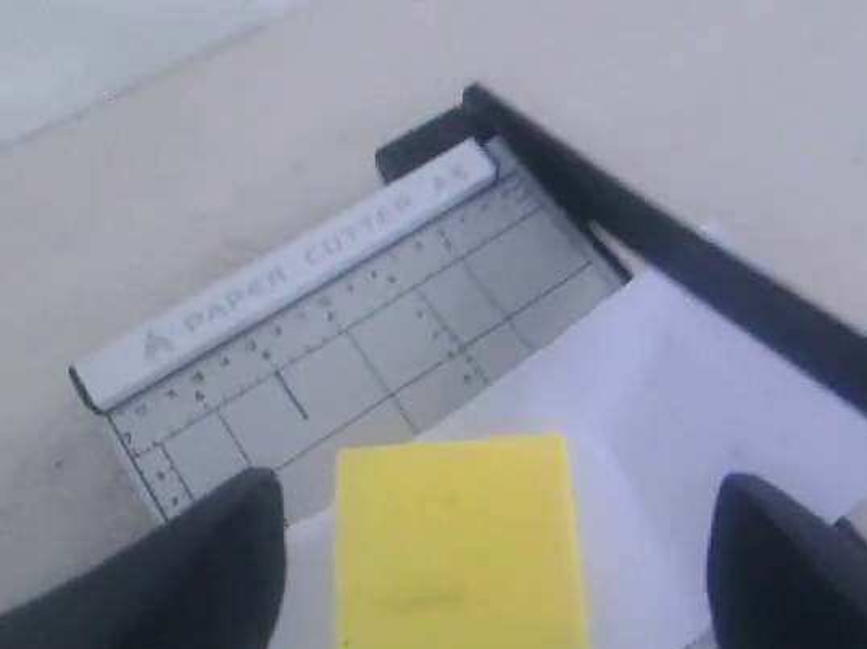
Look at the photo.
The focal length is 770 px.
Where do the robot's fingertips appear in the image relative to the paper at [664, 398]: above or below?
Below.
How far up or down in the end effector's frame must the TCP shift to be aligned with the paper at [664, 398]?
Down: 1.6 inches.
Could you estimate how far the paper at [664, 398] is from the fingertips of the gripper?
About 6.3 inches.
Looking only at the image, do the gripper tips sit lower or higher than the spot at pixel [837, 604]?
Higher.
